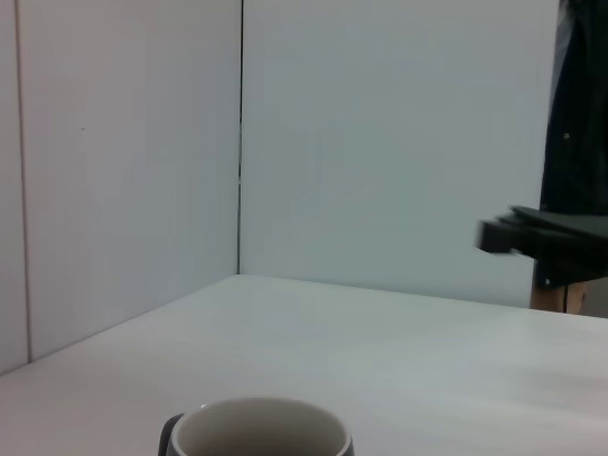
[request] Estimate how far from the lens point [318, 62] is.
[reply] 89.9cm.
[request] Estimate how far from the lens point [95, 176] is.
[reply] 66.6cm.
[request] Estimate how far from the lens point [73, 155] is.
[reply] 63.3cm.
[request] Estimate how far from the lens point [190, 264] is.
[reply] 86.4cm.
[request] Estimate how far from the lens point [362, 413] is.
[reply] 53.0cm.
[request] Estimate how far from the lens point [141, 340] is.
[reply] 69.3cm.
